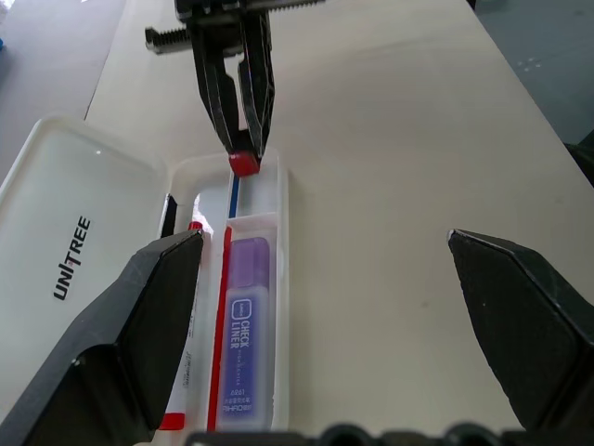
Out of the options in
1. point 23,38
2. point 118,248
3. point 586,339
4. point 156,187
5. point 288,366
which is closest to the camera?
point 586,339

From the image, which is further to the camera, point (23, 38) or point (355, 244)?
point (23, 38)

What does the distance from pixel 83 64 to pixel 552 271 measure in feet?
1.766

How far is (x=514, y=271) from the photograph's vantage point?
2.93 inches

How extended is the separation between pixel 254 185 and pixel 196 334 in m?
0.111

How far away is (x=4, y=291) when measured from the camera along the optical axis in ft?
0.610

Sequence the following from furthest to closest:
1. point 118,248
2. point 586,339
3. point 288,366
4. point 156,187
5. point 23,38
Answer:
point 23,38 → point 156,187 → point 118,248 → point 288,366 → point 586,339

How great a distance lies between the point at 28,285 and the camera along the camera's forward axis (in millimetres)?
194

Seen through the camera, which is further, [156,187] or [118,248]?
[156,187]

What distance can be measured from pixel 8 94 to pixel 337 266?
494mm

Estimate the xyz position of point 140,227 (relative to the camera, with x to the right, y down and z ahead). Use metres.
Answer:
(-0.110, 0.002, 0.256)

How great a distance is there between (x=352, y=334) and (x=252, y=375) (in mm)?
58

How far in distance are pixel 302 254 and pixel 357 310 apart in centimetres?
5.1

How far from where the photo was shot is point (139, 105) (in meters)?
0.371

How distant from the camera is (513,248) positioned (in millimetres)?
78

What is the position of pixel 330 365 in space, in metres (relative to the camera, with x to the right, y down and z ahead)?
(0.018, 0.075, 0.195)

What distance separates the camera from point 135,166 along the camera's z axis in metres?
0.276

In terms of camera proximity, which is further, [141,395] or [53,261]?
[53,261]

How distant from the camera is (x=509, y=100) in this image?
0.258 metres

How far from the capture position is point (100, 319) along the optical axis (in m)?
0.063

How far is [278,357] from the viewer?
20.1 centimetres

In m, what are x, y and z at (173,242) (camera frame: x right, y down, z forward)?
(-0.030, 0.004, 0.088)

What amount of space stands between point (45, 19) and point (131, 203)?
0.511 metres
